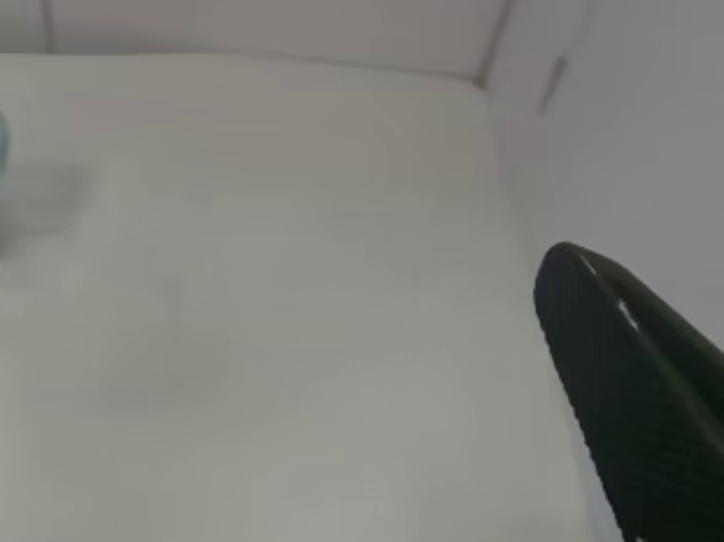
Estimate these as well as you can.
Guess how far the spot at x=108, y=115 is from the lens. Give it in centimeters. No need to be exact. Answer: Roughly 60 centimeters.
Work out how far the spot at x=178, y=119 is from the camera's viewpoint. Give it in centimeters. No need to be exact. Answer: The camera is 61 centimeters from the spot at x=178, y=119.
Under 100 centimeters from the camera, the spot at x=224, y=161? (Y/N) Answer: Y
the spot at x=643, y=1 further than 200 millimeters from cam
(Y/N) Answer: Y
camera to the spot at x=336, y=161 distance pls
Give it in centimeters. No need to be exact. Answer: It's 61 centimeters away.
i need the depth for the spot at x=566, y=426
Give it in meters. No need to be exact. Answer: Close to 0.48 meters.
